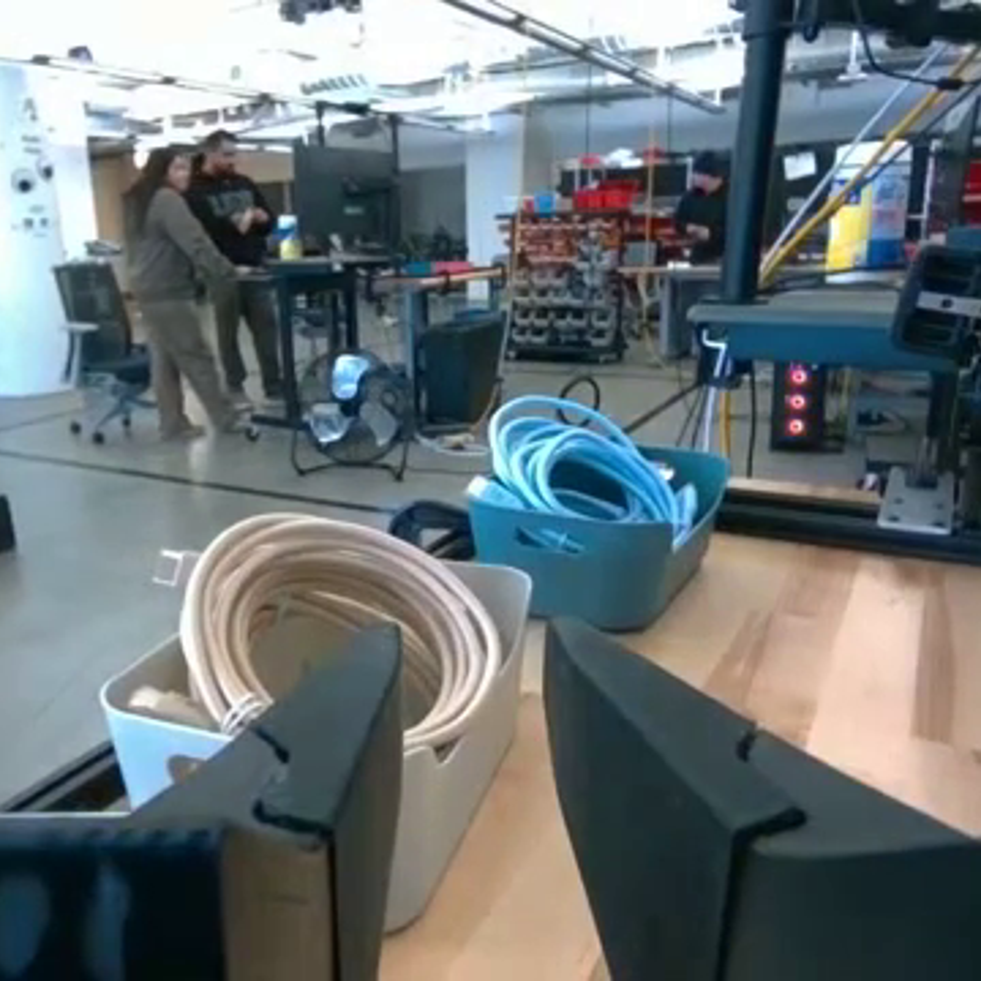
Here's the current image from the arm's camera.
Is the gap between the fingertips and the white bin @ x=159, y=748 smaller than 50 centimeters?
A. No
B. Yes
B.
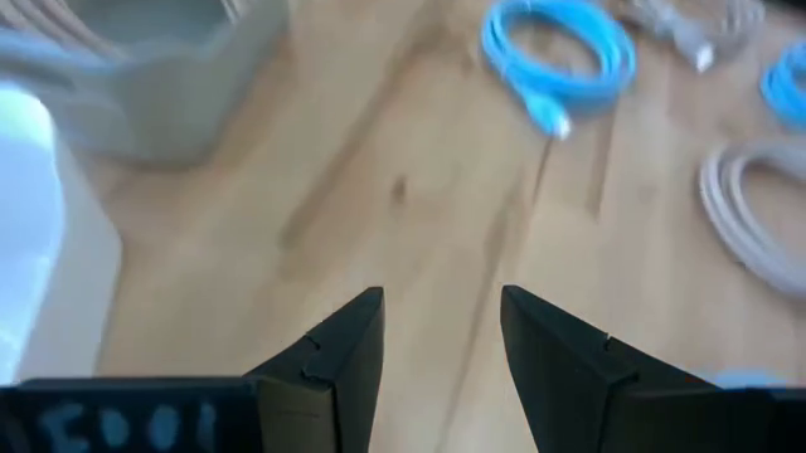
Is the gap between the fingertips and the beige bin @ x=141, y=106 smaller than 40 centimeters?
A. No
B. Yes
B.
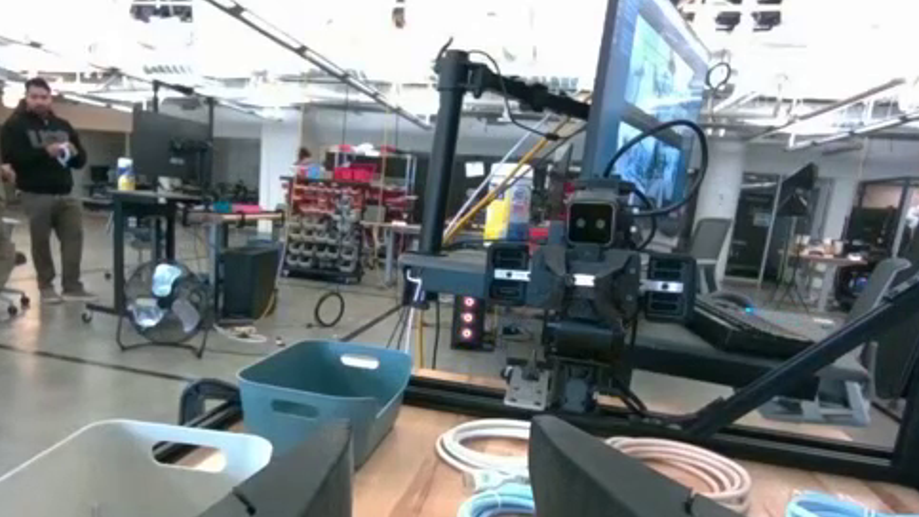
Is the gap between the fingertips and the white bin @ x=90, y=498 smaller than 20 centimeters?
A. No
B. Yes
A.
